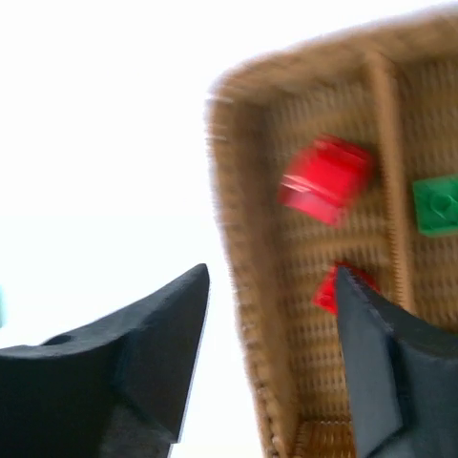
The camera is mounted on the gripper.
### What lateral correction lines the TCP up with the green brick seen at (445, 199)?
Right: 10.9 centimeters

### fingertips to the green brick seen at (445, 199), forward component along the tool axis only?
8.8 centimeters

